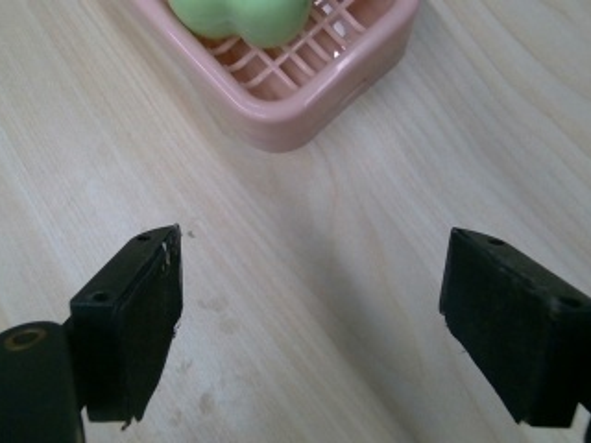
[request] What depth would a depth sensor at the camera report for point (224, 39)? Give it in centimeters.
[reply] 15.8 cm.
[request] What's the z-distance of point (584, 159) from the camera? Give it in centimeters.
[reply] 16.5 cm.
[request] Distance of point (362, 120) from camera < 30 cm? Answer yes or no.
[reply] Yes.
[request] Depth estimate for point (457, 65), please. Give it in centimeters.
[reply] 17.1 cm.
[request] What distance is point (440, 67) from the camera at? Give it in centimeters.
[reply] 17.1 cm.
